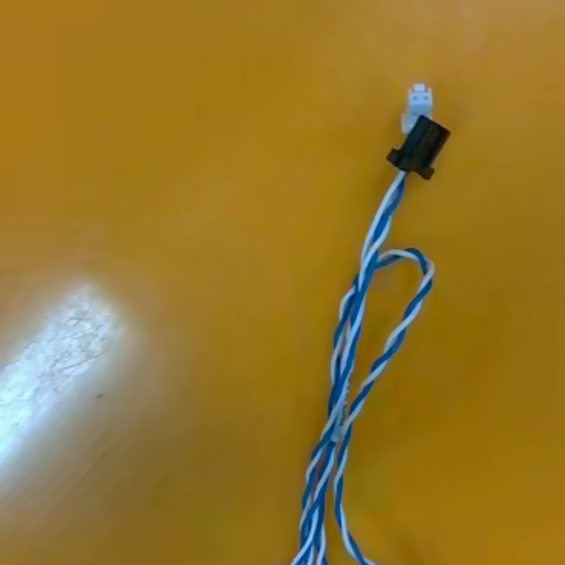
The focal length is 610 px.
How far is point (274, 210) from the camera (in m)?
0.126
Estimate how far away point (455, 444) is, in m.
0.140
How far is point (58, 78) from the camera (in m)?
0.119
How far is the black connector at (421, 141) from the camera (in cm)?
10.5
